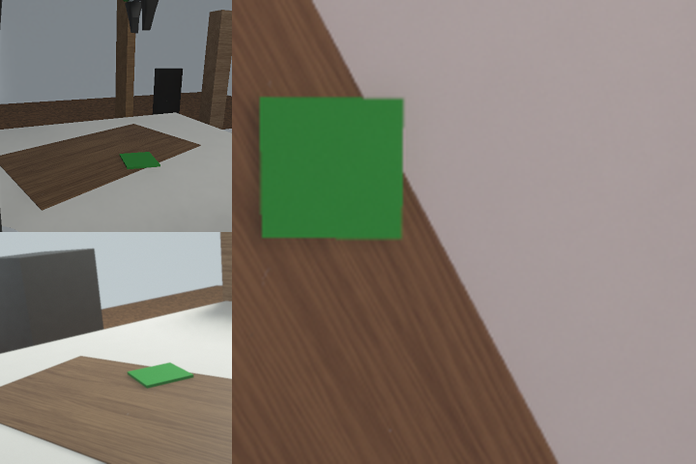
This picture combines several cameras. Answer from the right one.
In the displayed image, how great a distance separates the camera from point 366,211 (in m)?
0.425

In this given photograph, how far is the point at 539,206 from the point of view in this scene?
44.1 cm

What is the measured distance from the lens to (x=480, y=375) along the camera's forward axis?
1.506ft

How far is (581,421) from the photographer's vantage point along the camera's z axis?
0.474 meters
